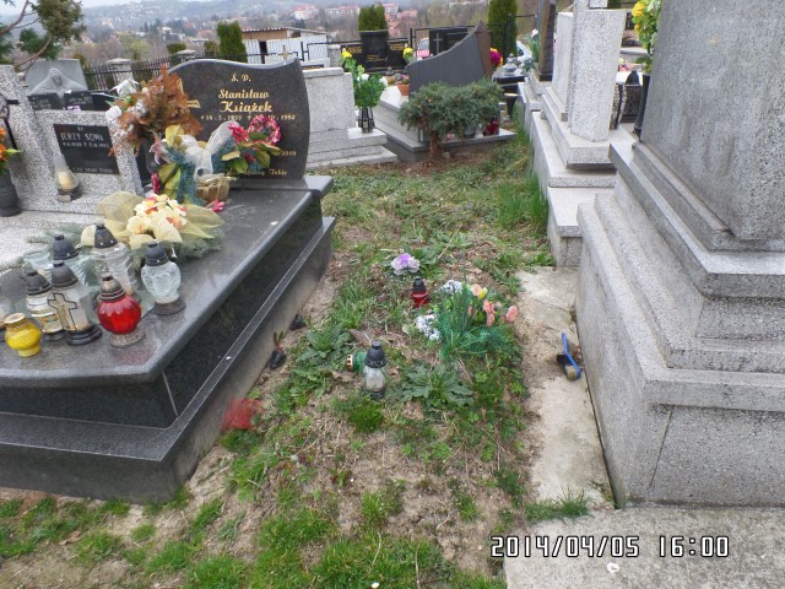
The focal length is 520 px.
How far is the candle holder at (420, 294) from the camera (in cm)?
306.4
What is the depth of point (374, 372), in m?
2.238
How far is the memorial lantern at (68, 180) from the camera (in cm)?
364.6
